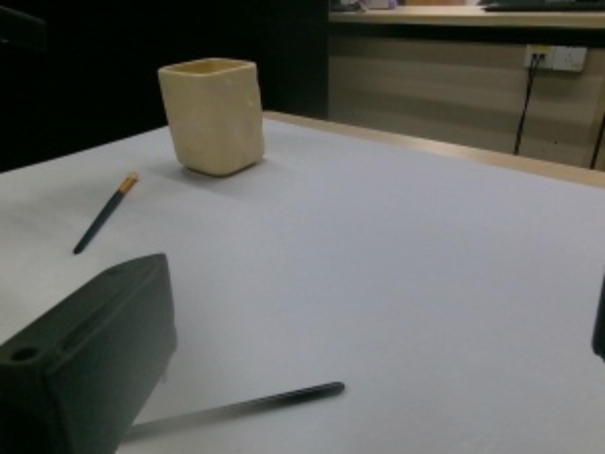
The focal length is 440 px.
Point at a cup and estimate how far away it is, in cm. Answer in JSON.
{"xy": [213, 115], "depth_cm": 43.9}
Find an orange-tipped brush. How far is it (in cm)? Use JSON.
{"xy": [105, 213], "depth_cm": 40.8}
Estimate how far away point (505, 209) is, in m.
0.393
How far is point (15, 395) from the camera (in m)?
0.054
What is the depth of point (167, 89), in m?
0.448
